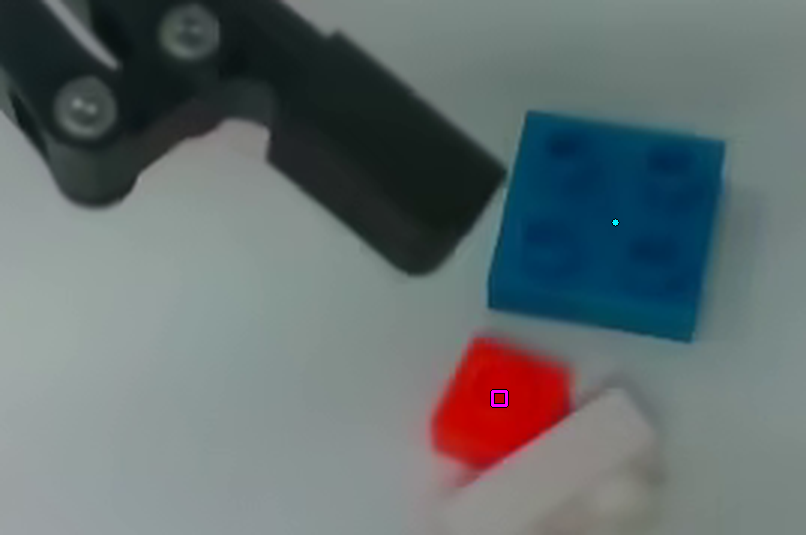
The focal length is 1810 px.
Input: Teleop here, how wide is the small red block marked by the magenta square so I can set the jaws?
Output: Roughly 1.5 cm.
